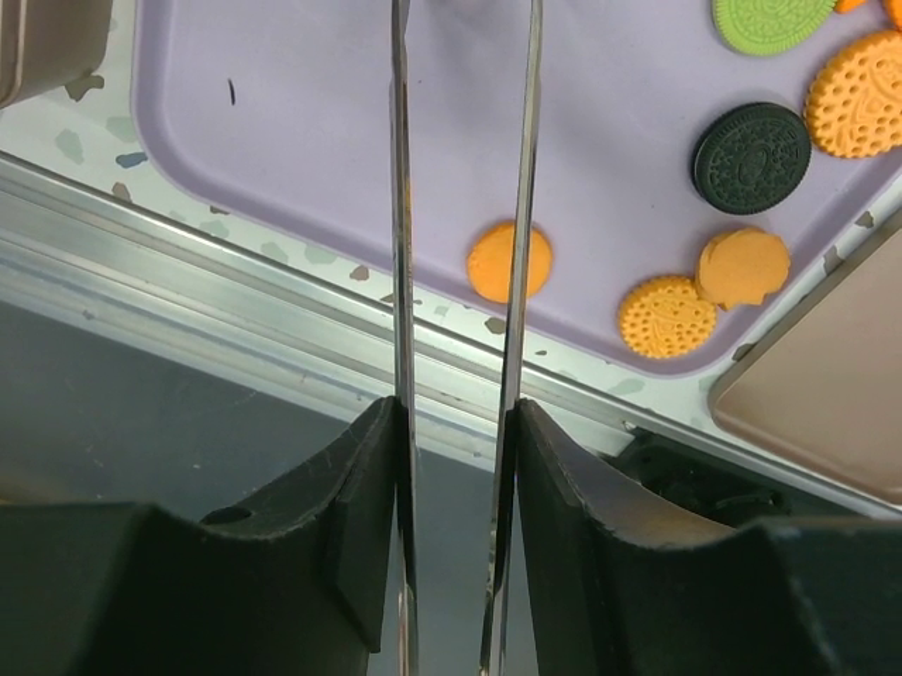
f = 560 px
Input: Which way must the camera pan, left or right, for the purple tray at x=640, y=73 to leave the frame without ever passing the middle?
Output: left
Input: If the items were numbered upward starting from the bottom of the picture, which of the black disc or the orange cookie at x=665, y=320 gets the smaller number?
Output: the orange cookie
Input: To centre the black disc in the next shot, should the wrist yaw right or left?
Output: right
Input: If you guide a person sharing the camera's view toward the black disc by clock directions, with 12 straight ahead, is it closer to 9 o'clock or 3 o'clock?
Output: 3 o'clock
